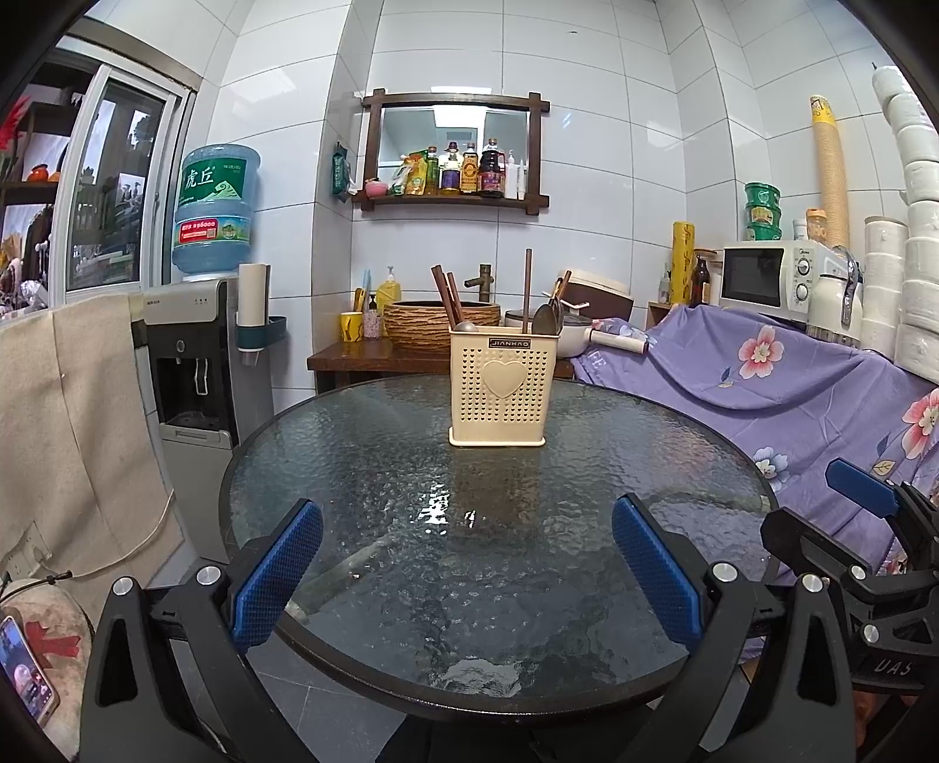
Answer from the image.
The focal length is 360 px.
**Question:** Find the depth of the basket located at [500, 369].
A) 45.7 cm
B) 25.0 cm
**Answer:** A)

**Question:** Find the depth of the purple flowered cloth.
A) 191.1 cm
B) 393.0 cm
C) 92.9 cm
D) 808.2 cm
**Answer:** C)

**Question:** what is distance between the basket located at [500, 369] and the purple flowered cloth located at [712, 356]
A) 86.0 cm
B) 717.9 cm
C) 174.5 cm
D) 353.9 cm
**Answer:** A)

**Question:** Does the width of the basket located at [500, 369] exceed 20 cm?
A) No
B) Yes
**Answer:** A)

